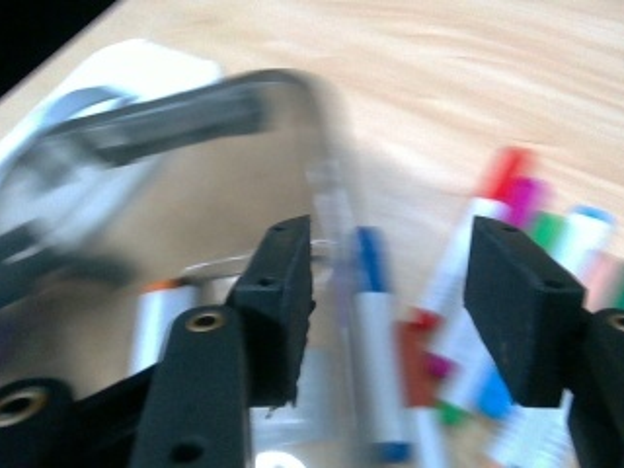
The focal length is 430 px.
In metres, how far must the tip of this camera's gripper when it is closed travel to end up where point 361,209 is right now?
0.186

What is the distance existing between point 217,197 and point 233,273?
0.226 ft

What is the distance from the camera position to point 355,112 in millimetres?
337

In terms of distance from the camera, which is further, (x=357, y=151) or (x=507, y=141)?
(x=357, y=151)

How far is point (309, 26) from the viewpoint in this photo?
403 mm

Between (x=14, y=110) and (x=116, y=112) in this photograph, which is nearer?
(x=116, y=112)

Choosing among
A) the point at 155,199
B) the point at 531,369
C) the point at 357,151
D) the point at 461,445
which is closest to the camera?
the point at 531,369

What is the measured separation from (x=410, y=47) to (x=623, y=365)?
348 millimetres

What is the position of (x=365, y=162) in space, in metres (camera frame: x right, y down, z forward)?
(0.040, -0.053, 0.312)

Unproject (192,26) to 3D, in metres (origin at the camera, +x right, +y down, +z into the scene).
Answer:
(-0.124, -0.218, 0.455)

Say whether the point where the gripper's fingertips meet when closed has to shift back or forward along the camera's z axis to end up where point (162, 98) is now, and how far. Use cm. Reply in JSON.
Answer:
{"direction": "forward", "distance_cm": 9.9}

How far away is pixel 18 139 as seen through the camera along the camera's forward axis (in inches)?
17.51

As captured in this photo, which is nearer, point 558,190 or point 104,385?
point 558,190

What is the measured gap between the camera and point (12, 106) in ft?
1.567

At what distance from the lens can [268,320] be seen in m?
0.076

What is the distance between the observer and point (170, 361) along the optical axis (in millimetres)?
64

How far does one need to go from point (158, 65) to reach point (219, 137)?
0.893 feet

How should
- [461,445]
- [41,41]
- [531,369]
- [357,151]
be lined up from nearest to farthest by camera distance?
1. [531,369]
2. [461,445]
3. [357,151]
4. [41,41]

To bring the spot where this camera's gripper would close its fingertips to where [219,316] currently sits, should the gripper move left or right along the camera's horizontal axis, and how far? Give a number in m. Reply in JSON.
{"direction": "left", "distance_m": 0.034}

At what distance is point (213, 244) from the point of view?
316mm

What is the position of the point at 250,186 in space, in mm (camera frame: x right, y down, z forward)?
(-46, -37, 331)

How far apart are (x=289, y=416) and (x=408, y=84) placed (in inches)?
10.18

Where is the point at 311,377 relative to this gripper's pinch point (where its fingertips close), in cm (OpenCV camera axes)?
(-1.9, 7.6, 13.4)

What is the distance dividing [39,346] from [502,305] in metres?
0.327

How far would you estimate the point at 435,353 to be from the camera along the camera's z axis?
225 millimetres

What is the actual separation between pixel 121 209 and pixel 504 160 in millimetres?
296

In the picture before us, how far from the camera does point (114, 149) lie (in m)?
0.222
